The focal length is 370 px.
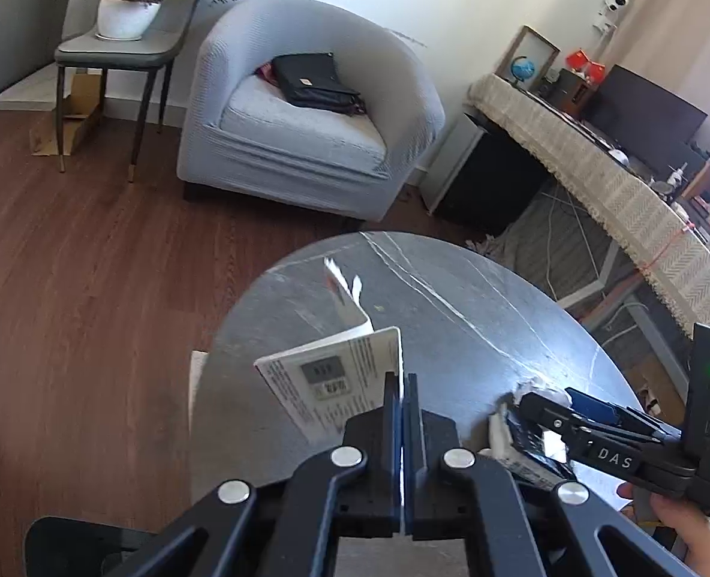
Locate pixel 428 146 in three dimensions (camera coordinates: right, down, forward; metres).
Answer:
(0.200, -0.404, 0.972)

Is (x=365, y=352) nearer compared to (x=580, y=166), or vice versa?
(x=365, y=352)

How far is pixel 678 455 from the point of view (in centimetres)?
13.0

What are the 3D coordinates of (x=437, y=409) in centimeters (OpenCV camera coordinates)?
(5.7, 8.6, 24.8)

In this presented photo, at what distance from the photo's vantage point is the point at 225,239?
3.410ft

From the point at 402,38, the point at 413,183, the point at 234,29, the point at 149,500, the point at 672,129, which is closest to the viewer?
the point at 149,500

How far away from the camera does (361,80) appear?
1.15 m

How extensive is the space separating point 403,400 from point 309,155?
951 mm

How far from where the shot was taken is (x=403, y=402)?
103mm

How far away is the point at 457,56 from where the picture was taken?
1.34 metres

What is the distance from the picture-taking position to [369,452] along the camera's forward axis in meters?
0.08

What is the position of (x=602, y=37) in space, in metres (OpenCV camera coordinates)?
(1.179, -1.272, 1.195)

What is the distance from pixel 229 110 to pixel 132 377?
26.74 inches

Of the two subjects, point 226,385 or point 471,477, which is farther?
point 226,385

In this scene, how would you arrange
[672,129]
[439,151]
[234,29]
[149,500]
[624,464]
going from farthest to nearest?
[439,151]
[672,129]
[234,29]
[149,500]
[624,464]

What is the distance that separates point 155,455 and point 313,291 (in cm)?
54.6

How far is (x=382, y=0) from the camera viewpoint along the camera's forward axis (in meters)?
1.13

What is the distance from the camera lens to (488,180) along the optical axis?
1509 millimetres

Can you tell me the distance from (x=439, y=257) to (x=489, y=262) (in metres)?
0.09

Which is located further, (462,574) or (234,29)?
(234,29)

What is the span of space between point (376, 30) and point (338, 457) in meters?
1.46

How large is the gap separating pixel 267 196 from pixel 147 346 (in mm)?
551

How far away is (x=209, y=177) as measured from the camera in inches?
38.51
